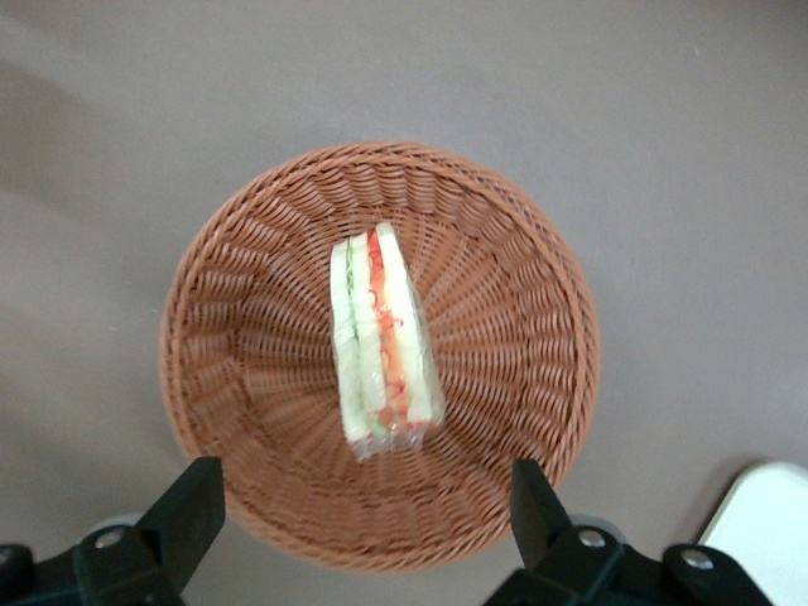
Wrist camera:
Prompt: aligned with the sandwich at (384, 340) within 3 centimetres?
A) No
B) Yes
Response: B)

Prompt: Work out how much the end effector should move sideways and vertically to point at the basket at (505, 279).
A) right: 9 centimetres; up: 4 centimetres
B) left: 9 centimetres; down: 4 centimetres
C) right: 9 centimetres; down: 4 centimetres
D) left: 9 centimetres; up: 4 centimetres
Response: A)

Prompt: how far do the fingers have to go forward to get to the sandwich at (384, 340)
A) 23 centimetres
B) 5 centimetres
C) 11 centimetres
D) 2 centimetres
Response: C)

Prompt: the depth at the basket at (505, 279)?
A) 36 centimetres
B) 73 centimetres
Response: A)

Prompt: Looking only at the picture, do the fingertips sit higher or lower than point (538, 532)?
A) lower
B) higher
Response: B)

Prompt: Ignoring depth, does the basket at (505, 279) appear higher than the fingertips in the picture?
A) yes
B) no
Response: A)

